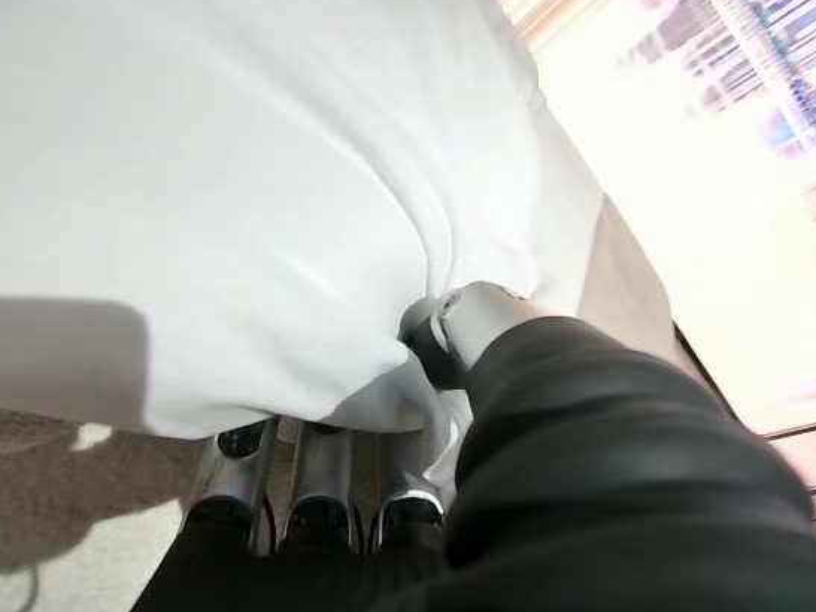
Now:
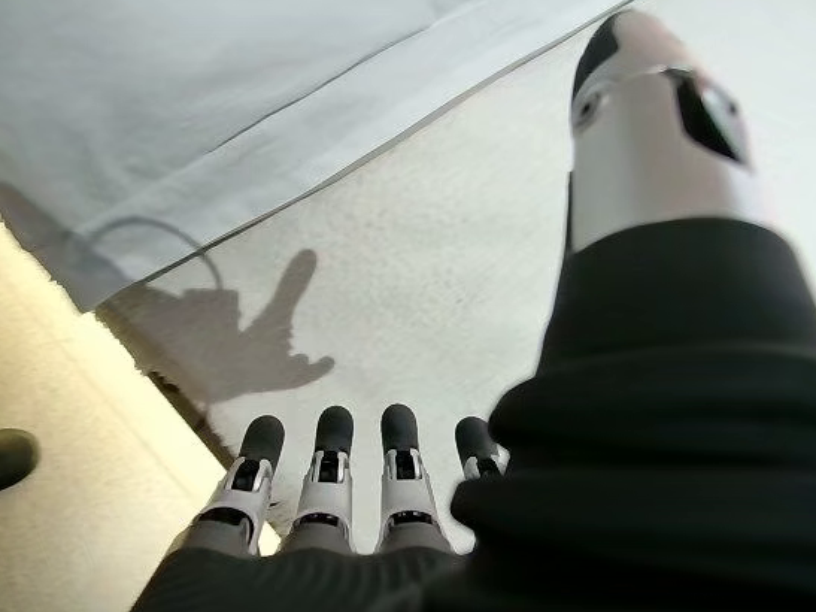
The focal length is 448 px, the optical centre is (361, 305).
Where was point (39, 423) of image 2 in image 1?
out of view
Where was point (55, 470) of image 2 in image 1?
out of view
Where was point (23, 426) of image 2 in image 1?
out of view
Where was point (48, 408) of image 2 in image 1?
out of view
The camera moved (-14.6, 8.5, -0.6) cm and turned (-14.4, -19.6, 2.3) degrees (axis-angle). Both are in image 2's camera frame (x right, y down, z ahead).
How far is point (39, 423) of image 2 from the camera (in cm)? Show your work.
Same point in image 1: out of view, so can't triangulate
Depth: about 44.9 cm
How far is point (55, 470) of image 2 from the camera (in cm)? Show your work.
Same point in image 1: out of view, so can't triangulate
Depth: about 44.5 cm
